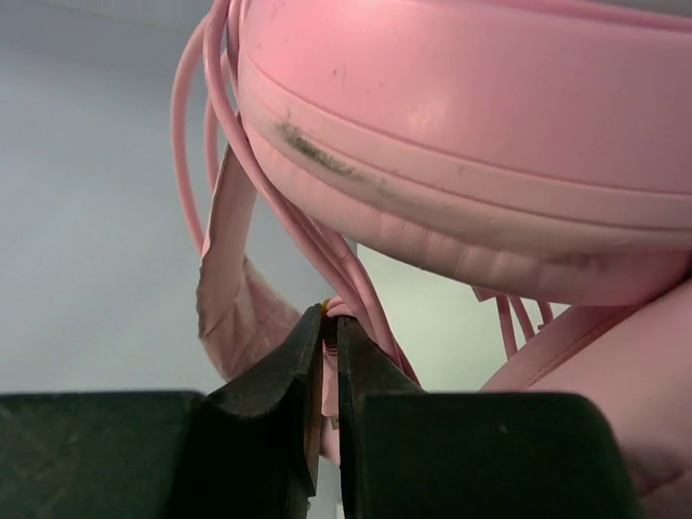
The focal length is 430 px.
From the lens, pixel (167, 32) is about 0.684 meters away.
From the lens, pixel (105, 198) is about 0.614 meters away.
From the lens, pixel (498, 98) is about 0.073 meters away.
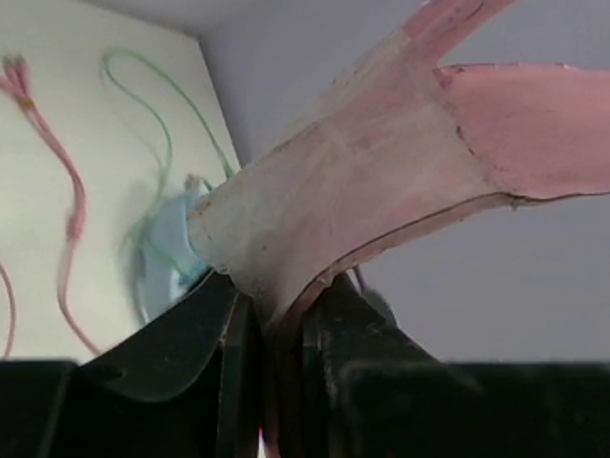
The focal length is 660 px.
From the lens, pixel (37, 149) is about 0.680 meters away.
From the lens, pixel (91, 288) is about 0.681 meters away.
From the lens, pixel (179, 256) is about 0.722 meters away.
